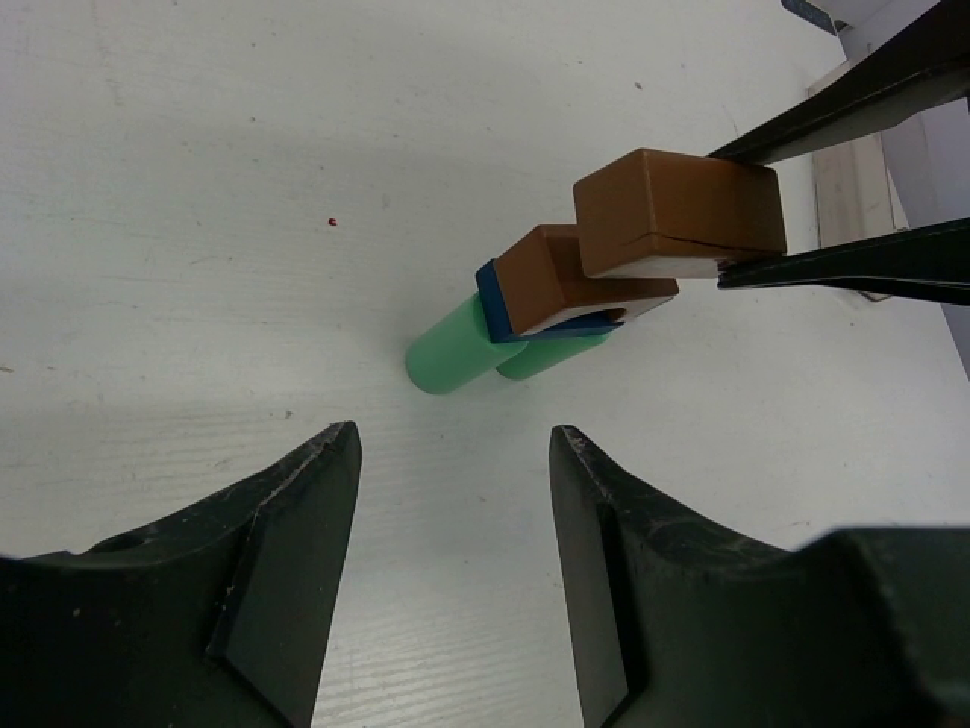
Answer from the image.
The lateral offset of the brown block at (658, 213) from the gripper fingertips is 2.1 in right.
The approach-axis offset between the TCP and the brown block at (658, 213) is 2.0 in.
